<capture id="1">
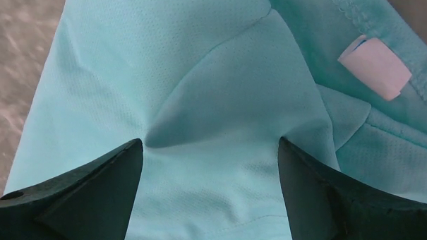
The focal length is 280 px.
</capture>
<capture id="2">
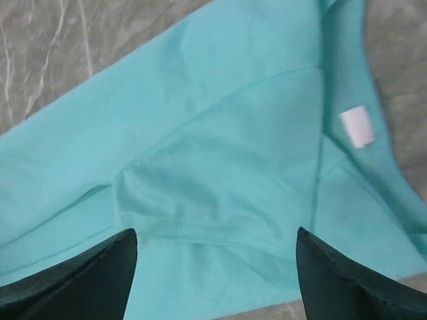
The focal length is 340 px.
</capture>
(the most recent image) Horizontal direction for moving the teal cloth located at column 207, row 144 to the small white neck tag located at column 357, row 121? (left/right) right
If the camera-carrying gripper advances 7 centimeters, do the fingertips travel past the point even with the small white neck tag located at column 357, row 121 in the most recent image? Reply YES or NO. NO
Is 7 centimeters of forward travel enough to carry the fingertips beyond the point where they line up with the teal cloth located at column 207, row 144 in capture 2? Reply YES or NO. NO
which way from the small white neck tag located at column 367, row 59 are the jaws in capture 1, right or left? left
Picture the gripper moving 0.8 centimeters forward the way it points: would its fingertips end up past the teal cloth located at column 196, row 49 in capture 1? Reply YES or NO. NO
